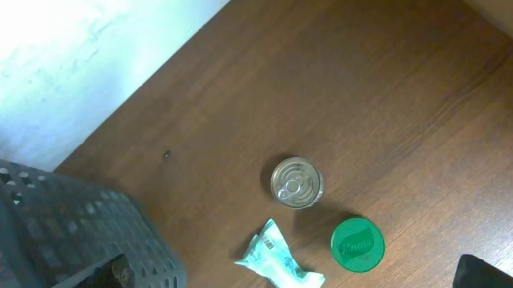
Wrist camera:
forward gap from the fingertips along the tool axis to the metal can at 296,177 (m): 0.34
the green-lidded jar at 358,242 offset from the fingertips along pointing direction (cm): 24
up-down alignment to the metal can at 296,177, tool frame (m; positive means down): 0.16
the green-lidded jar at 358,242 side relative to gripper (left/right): right
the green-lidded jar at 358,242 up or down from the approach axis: down
